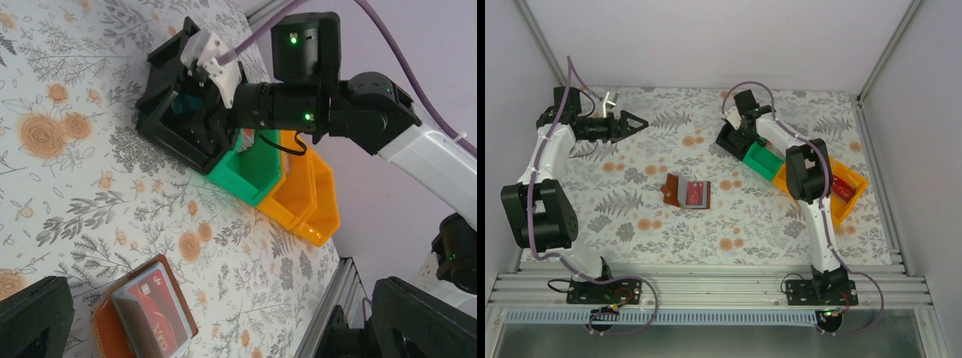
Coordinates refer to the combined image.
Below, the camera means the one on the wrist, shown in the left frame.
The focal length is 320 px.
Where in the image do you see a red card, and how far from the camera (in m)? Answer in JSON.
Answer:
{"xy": [148, 317], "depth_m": 0.327}

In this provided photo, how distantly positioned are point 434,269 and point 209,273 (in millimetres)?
308

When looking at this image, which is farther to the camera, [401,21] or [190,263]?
[401,21]

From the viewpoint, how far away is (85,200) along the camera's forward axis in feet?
1.05

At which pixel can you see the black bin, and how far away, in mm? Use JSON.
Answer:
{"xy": [161, 127], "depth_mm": 387}

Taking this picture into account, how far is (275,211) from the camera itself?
574 mm

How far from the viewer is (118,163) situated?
1.207 feet

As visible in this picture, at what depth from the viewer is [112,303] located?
0.945ft

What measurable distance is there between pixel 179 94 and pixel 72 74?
0.408 feet

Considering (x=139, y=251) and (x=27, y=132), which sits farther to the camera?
(x=139, y=251)

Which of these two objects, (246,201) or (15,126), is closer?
(15,126)

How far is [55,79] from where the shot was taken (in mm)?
328

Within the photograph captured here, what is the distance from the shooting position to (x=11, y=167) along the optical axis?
0.27 m

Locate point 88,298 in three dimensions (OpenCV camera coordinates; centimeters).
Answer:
(-14.1, 11.3, 29.4)

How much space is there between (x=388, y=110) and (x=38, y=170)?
346 mm

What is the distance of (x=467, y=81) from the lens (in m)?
0.72

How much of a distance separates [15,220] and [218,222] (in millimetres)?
280

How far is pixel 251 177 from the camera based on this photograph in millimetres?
563

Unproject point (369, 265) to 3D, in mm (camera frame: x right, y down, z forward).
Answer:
(362, 242, 920)
